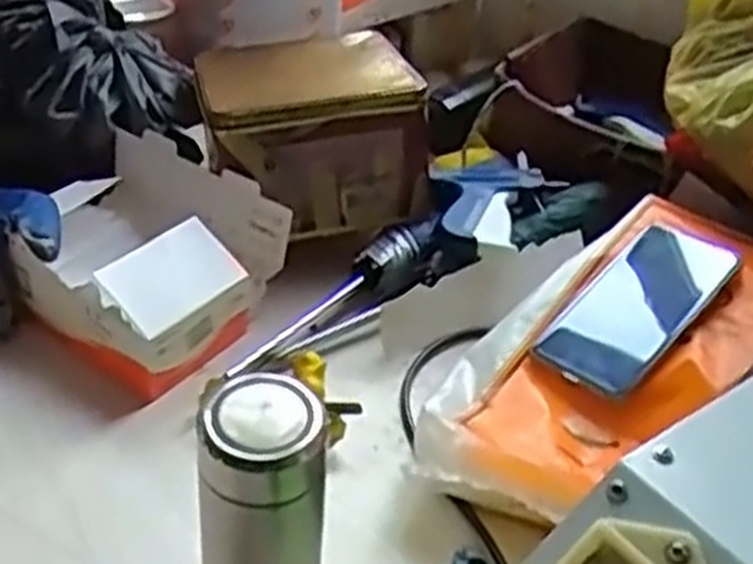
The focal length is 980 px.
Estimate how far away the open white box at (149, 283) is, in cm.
79.0
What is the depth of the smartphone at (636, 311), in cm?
72.1
